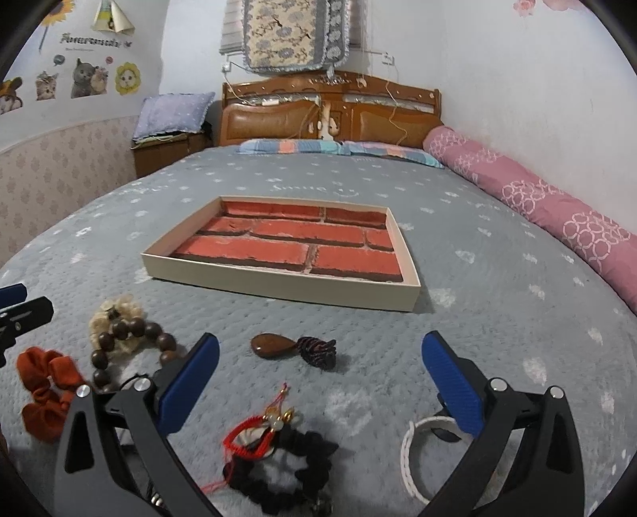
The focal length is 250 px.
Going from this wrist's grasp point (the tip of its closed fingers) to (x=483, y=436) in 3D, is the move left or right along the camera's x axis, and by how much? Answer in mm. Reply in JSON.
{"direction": "right", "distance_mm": 44}

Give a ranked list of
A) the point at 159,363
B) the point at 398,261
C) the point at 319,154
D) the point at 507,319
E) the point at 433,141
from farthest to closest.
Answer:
1. the point at 433,141
2. the point at 319,154
3. the point at 398,261
4. the point at 507,319
5. the point at 159,363

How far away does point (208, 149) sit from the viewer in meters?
1.534

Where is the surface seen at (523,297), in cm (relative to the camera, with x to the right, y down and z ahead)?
(29.3, 5.2, 25.9)

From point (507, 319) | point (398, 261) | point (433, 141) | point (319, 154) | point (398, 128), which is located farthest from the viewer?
point (398, 128)

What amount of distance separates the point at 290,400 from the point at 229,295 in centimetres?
14.0

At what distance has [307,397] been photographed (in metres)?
0.162

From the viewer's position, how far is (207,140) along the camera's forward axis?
5.481 feet

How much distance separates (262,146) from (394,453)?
150.8 centimetres

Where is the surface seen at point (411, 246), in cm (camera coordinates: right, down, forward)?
(14.8, -2.3, 37.9)

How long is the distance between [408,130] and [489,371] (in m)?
1.840

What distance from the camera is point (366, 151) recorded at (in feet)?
4.509

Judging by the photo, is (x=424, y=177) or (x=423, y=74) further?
(x=423, y=74)

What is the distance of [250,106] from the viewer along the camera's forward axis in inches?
63.08

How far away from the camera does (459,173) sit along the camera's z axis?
1.155 metres

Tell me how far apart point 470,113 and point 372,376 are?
1.771 meters

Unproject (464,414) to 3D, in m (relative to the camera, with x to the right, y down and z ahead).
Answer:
(0.051, 0.055, 0.063)

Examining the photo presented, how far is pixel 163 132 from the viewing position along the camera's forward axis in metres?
1.397

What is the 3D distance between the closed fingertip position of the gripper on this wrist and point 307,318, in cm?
10.6

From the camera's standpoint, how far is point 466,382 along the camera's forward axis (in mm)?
68

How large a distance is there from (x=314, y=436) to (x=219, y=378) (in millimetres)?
89

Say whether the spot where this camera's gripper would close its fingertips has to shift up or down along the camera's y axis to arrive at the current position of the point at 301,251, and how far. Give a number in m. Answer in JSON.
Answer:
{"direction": "up", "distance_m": 0.050}

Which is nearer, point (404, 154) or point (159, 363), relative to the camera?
point (159, 363)

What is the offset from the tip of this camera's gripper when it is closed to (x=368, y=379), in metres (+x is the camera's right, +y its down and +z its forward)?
(0.038, 0.058, 0.048)

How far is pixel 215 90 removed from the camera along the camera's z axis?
5.171ft

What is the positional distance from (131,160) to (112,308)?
6.628 feet
